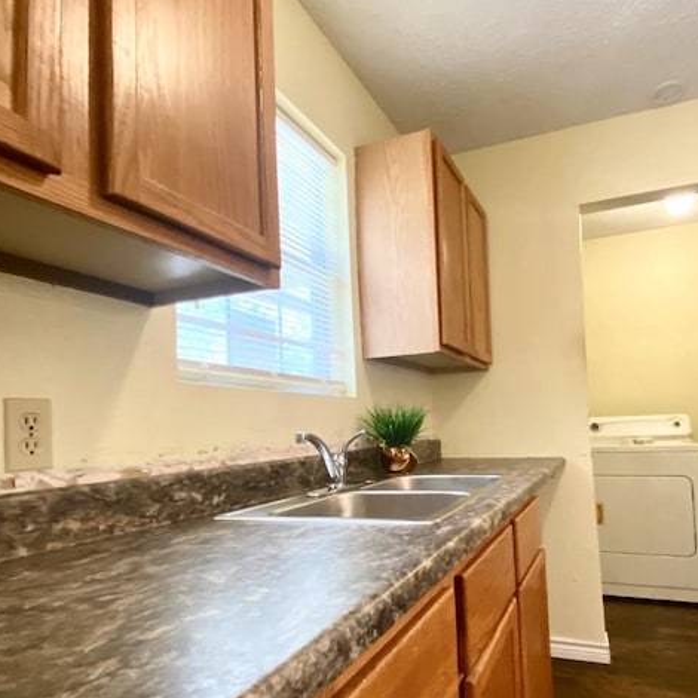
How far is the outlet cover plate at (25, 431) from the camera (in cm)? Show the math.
Opposite edges: (27, 398), (28, 472)
Real size: about 12.2 cm
Size in pixels = sqrt((28 - 27)^2 + (472 - 398)^2) = 74 px
Focal length: about 540 px
Depth = focal length * real size / size in pixels = 540 * 12.2 / 74 = 89.0 cm
